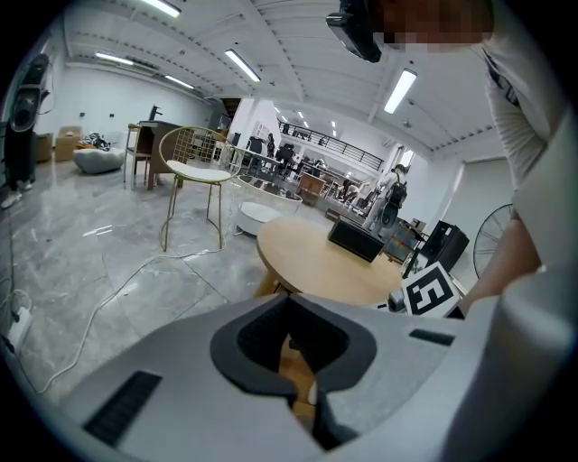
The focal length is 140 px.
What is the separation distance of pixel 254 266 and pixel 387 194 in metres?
2.477

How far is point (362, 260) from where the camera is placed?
490mm

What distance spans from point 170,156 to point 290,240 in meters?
1.706

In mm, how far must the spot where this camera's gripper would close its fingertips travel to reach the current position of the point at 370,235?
495

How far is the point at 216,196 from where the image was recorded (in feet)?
5.649

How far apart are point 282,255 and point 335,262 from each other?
0.180 meters

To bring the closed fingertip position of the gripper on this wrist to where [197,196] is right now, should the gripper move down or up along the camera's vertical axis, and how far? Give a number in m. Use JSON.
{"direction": "up", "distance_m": 0.417}

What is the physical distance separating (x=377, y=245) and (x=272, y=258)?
0.431 m

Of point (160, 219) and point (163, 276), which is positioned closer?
point (163, 276)

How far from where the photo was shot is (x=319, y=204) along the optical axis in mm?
3897

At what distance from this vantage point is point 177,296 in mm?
493

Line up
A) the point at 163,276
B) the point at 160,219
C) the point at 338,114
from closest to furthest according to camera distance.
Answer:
the point at 163,276, the point at 160,219, the point at 338,114

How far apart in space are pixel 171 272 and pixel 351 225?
0.905 m

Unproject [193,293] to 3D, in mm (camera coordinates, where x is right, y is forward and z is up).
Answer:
(-449, 547, -331)

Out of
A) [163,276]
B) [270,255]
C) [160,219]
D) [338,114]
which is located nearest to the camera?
[270,255]

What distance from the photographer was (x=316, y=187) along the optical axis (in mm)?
3462

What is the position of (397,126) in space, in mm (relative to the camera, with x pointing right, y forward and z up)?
(2797, 2398, 2492)

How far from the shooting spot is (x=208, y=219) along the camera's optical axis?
116.1 centimetres

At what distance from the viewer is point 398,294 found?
0.142 metres

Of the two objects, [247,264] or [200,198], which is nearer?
[247,264]

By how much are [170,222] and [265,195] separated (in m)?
0.801

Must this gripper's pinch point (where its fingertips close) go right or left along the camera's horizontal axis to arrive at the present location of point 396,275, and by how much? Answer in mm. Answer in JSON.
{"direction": "right", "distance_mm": 471}

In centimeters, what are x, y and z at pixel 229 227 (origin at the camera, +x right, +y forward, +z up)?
(-51.9, 120.0, -2.0)

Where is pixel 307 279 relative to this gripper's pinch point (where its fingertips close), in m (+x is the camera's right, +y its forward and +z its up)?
(0.038, 0.173, -0.063)

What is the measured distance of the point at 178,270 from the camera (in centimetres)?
61.0

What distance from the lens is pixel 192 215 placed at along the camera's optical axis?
3.670 feet

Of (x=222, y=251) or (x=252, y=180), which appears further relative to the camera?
(x=252, y=180)
